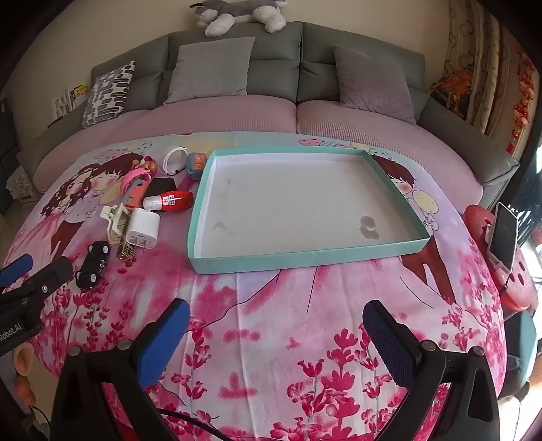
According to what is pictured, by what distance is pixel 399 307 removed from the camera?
0.622 feet

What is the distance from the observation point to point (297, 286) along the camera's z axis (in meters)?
0.21

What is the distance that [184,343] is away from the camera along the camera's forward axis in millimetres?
160

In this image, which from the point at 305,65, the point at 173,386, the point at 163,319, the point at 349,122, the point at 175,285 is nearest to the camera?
the point at 163,319

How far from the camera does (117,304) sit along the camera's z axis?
17.6 cm

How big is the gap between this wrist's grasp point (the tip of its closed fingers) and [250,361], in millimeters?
76

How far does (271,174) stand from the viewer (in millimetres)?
333

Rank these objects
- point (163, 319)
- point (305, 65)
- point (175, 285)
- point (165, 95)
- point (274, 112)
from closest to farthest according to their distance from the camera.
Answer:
1. point (163, 319)
2. point (175, 285)
3. point (274, 112)
4. point (305, 65)
5. point (165, 95)

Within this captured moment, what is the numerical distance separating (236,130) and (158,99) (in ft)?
2.75

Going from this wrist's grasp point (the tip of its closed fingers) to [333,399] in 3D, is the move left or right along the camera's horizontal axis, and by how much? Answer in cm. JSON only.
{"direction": "right", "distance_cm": 4.8}

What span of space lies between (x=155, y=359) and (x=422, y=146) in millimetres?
839

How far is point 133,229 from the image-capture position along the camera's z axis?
0.692ft

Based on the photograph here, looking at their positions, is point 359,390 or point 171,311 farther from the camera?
point 359,390

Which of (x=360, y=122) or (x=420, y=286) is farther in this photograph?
(x=360, y=122)

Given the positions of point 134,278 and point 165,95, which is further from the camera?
point 165,95

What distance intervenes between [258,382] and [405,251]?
0.728 feet

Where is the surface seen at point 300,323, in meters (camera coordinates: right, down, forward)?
(0.024, 0.079, 0.183)

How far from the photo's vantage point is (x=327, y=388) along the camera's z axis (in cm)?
13.9

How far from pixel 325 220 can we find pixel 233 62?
3.078ft

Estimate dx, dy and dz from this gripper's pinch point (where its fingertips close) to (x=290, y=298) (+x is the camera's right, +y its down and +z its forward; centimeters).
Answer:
(1.4, 2.2, 7.1)

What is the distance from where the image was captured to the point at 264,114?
594mm

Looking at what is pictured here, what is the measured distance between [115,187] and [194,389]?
39.1 centimetres

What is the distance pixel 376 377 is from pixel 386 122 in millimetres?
840

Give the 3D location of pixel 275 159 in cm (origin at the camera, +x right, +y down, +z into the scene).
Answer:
(0.1, -14.5, 35.9)

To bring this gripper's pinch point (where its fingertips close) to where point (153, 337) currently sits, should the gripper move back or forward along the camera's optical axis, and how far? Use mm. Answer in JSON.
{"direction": "back", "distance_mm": 57}

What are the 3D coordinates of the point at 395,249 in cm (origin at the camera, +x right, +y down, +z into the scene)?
(14.4, 1.2, 21.8)

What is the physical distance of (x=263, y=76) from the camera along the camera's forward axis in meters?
0.79
